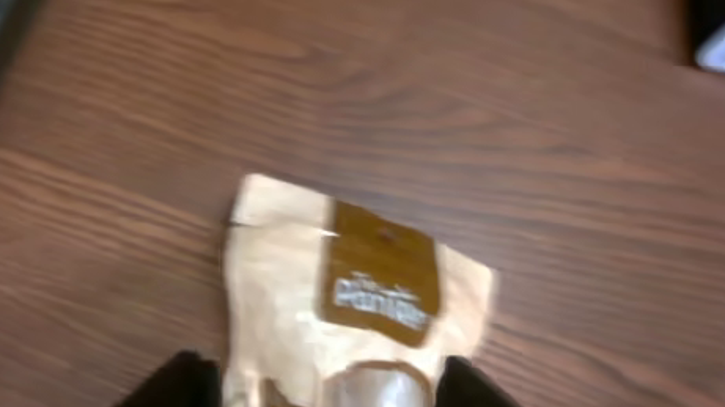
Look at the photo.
Question: The gripper must shift which way to line up with the brown snack pouch, left or right?
Answer: right

Question: So how far away from us is the brown snack pouch in this picture in millimetres? Just the number.
Answer: 232

